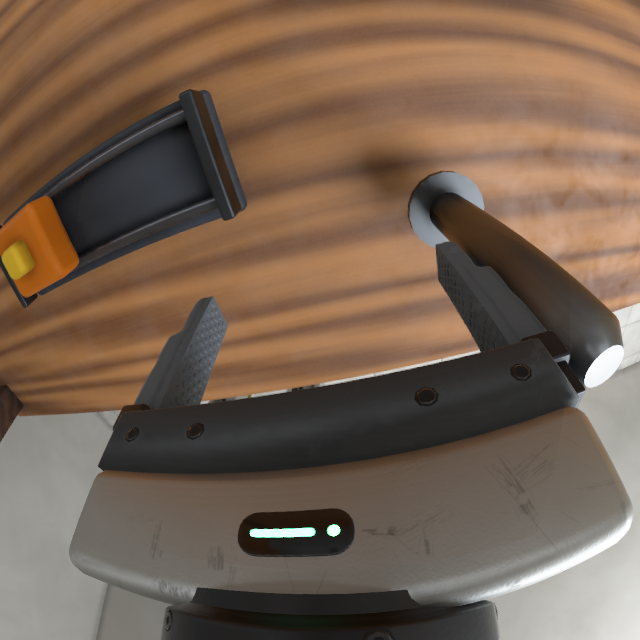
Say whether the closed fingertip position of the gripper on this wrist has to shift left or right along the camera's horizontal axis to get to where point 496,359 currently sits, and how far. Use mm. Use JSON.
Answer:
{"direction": "right", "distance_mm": 35}

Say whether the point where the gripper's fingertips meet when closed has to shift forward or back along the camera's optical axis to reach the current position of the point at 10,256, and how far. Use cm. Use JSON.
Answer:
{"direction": "back", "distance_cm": 2.2}

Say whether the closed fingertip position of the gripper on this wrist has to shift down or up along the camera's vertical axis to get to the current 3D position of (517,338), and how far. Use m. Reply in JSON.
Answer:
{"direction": "down", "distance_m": 0.021}

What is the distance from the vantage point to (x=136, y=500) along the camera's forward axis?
51 mm

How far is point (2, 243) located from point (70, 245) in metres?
0.06

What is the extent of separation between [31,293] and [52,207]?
65 mm

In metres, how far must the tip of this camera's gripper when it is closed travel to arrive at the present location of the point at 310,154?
0.11

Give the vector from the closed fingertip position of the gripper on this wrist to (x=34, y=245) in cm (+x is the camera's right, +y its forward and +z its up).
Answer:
(-18.2, -1.2, 3.1)

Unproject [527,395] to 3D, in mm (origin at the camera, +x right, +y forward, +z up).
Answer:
(39, 50, -14)

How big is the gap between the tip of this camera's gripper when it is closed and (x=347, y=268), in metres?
0.10

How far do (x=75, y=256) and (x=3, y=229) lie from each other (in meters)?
0.06

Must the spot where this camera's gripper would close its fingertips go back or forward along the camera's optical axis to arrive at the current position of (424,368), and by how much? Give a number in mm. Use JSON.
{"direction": "back", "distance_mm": 88}

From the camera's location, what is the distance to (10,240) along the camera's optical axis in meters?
0.14

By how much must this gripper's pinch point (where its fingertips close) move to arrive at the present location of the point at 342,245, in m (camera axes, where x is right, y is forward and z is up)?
(0.015, 0.086, 0.041)

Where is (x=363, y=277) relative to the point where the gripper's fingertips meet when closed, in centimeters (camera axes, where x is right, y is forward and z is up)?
(3.3, 10.2, 1.8)

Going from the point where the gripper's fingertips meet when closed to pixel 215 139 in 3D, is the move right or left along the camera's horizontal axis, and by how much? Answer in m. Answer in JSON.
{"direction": "left", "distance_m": 0.058}

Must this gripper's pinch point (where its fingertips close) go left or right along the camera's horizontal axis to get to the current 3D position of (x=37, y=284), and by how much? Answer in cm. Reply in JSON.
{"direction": "left", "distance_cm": 19.4}

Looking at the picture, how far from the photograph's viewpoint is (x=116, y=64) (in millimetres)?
147

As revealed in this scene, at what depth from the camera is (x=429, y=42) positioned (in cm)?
14.8

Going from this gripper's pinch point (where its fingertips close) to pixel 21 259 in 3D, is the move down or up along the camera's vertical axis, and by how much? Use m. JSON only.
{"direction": "up", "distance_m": 0.022}
